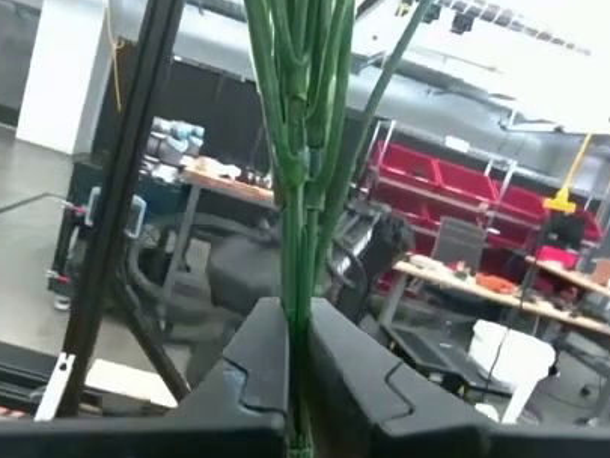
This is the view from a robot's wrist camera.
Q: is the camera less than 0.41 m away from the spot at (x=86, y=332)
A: no
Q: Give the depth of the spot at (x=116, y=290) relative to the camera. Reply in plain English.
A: That's 0.62 m.
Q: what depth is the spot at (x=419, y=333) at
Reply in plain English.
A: Close to 2.77 m.
